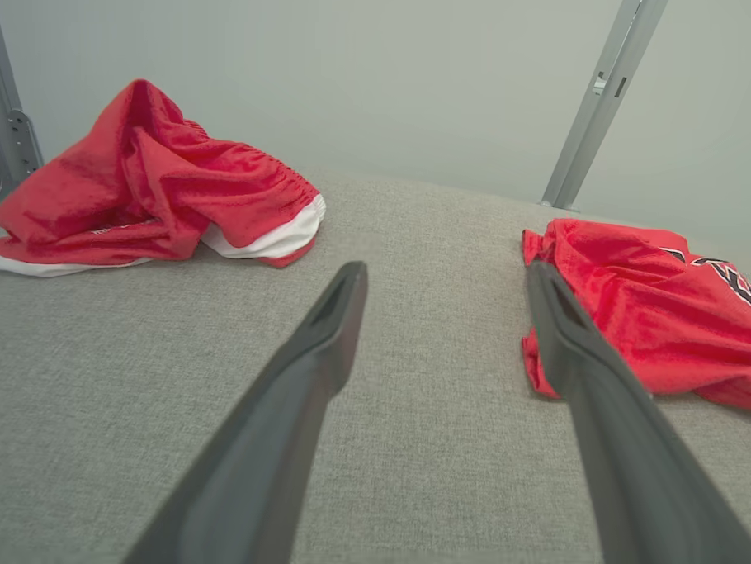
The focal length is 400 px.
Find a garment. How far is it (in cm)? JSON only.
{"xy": [153, 187], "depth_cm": 24.4}
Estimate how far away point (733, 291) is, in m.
0.29
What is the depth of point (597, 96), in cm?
71.9
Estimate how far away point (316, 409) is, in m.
0.07
